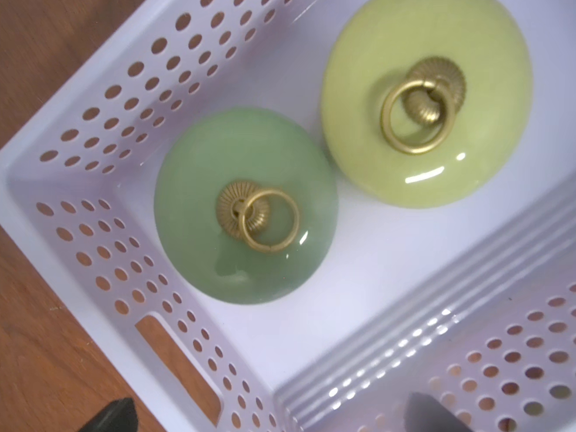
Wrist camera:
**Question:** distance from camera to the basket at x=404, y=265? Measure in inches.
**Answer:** 8.3

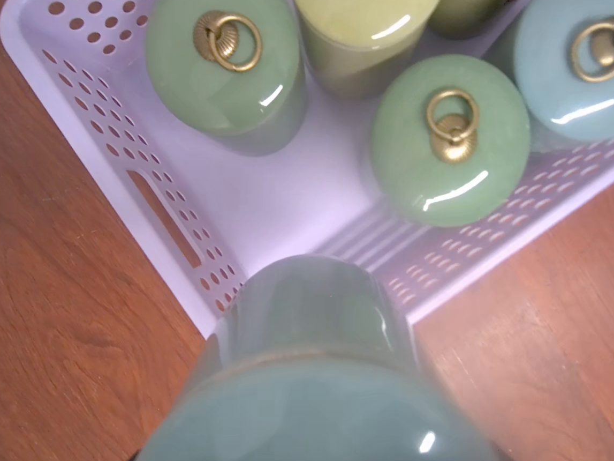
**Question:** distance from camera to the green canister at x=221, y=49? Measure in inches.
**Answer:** 7.1

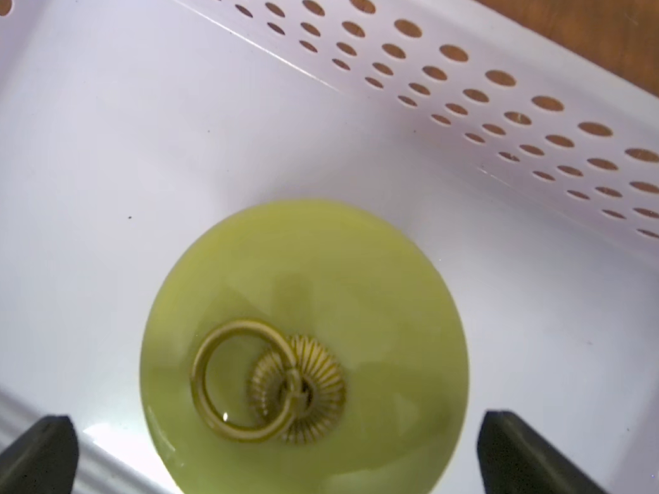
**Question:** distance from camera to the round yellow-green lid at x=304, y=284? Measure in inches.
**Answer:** 3.9

